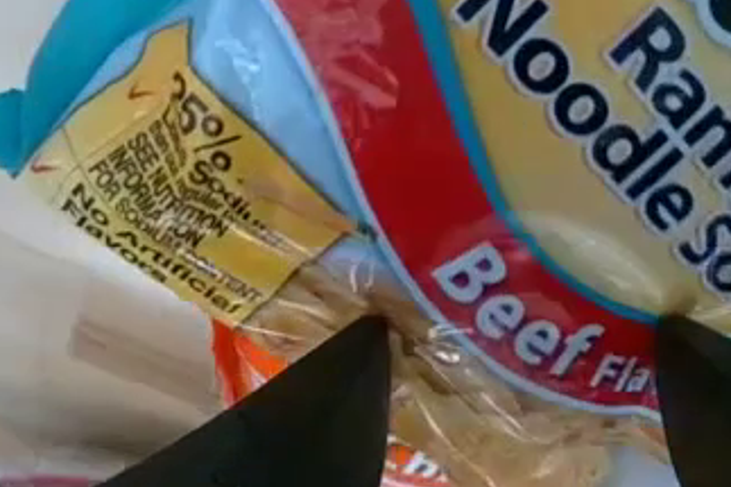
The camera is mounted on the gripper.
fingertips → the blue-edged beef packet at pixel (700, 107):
43 mm
